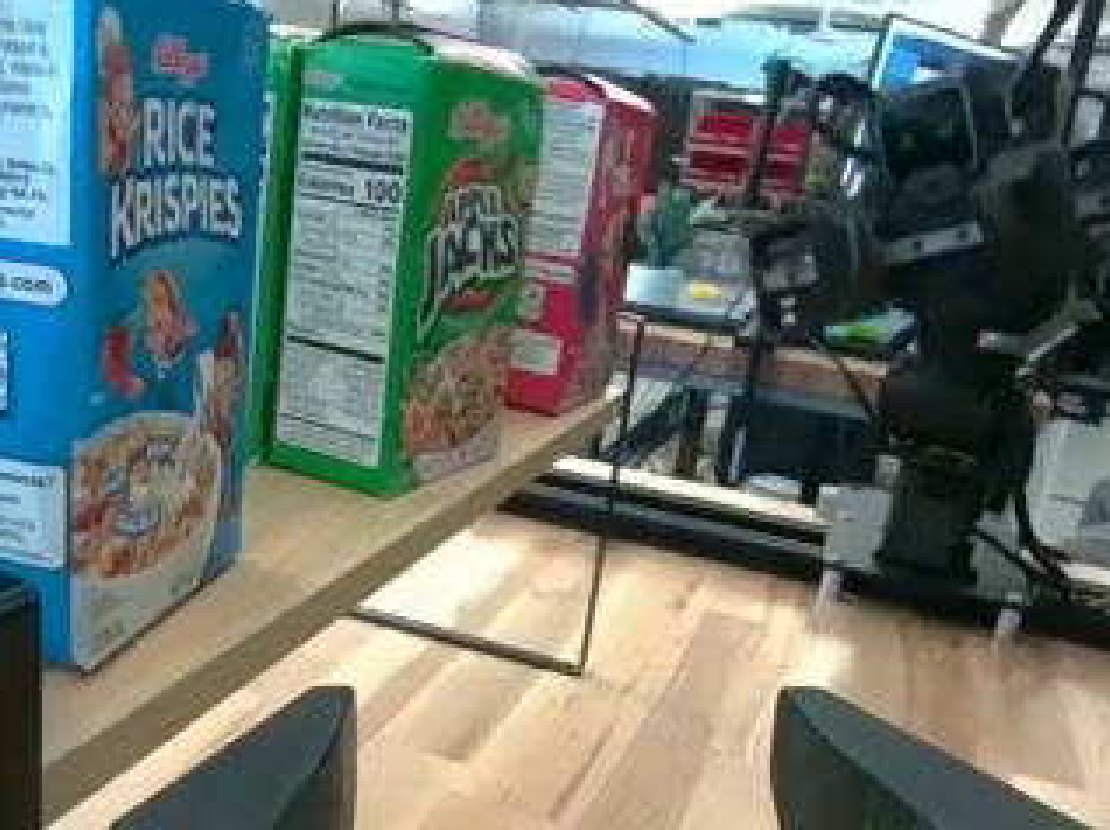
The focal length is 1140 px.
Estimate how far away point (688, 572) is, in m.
0.739
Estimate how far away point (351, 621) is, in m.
0.606
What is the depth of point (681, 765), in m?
0.502
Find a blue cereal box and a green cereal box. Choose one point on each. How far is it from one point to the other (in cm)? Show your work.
Blue cereal box: at (61, 57), depth ≈ 16.8 cm
Green cereal box: at (418, 99), depth ≈ 28.8 cm
Offset in the image plane ≈ 6.2 cm
Depth offset = 28.8 - 16.8 = 12.0 cm
Total distance = √(offset in the image plane² + depth offset²) = √(6.2² + 12.0²) = 13.5 cm
